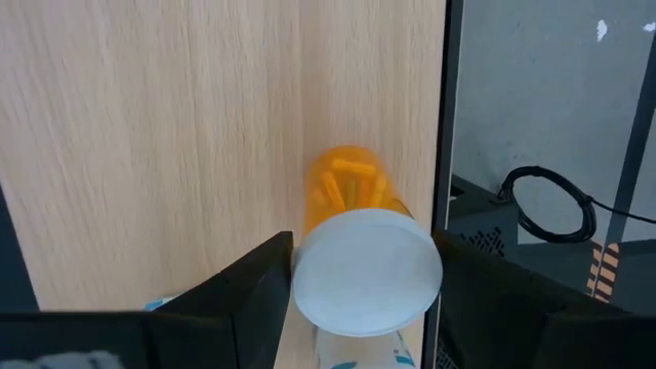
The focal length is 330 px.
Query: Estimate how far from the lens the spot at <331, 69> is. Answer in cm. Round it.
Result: ~14 cm
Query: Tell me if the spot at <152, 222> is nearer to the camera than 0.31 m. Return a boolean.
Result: true
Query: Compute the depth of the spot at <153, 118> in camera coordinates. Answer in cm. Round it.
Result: ~14 cm
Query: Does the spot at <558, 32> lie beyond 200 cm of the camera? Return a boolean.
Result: false
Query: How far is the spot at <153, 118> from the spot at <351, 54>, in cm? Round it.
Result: ~9 cm
